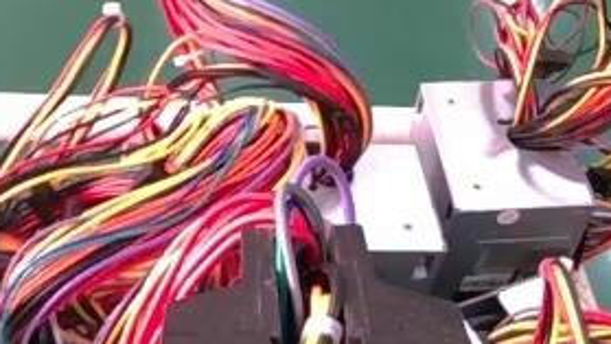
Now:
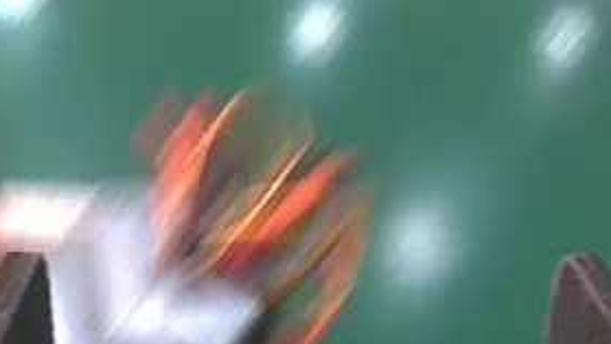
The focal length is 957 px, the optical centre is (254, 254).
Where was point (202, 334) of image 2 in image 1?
[551, 193]
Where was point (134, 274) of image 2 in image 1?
[491, 134]
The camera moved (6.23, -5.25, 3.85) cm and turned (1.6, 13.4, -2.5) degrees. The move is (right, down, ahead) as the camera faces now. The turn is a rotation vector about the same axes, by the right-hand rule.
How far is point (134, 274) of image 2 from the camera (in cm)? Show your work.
Same point in image 1: (491, 134)
Lens distortion: small
Without the rotation = (491, 134) rotated by (-1.6, -13.4, 2.5) degrees = (266, 170)
Parallax in x = 266 − 134 = 132 px
Pixels from centre = 266 − 254 = 12 px
Depth = (focal length × move right − pixels from centre × move ahead) ÷ parallax = (957 × 6.23 − 12 × 3.85) ÷ 132 = (5962.11 − 46.2) ÷ 132 = 5915.91 ÷ 132 = 44.8 cm
